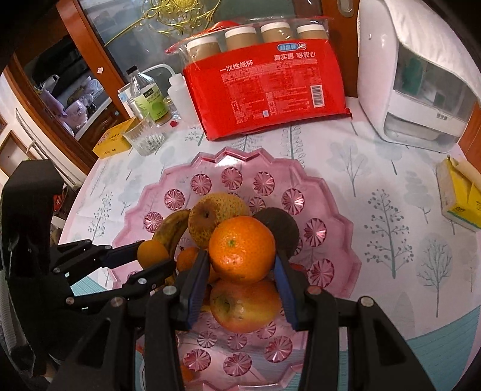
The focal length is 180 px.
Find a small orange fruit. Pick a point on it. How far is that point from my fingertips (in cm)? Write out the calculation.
Where the fingertips would meet: at (242, 257), depth ≈ 12.9 cm
Small orange fruit: at (241, 243), depth ≈ 10.6 cm
Ahead = object depth - fingertip depth = 10.6 - 12.9 = -2.3 cm
Right of the fingertips ≈ -0.1 cm
Down from the fingertips ≈ -1.5 cm
Straight-line distance = sqrt(ahead^2 + right^2 + down^2) = sqrt((-2.3)^2 + (-0.1)^2 + (-1.5)^2) = 2.7 cm
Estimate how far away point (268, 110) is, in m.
0.281
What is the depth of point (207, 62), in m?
0.224
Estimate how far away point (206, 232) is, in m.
0.188
